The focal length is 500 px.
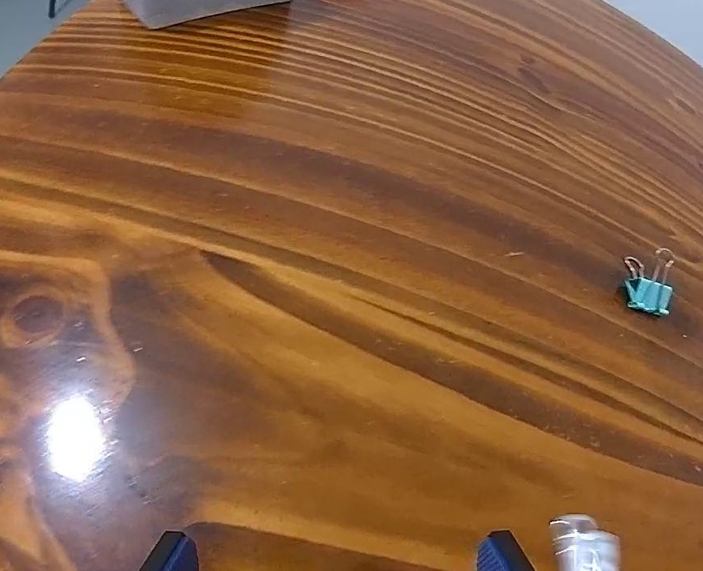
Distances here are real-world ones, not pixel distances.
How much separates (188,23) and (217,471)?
10.90 inches

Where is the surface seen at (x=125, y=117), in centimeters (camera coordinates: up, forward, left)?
(9.1, 22.8, 11.1)

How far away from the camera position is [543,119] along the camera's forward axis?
300mm

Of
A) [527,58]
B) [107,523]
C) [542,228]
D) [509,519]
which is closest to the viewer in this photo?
[107,523]

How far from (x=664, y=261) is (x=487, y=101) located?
0.470 ft

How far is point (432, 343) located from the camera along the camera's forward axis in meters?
0.193

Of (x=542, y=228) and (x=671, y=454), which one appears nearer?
(x=671, y=454)

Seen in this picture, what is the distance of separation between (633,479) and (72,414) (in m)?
0.227

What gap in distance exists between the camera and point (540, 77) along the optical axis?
1.089 ft

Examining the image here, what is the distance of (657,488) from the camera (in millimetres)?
182

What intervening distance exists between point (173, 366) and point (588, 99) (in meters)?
0.343

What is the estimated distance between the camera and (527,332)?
0.206 meters

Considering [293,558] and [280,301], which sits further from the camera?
[280,301]

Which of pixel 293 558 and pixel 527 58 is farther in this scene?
pixel 527 58

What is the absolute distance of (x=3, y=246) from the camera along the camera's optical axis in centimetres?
17.8

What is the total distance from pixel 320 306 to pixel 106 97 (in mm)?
170

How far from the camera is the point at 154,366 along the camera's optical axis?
0.165 m

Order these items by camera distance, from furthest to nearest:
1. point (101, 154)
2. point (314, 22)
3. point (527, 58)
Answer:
1. point (527, 58)
2. point (314, 22)
3. point (101, 154)

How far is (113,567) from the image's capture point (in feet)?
0.415

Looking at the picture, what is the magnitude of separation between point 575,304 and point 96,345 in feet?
0.678

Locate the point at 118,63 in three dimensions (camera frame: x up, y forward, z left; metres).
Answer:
(0.138, 0.252, 0.131)

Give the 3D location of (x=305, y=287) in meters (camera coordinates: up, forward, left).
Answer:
(0.000, 0.194, 0.018)

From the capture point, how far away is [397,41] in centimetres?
31.0
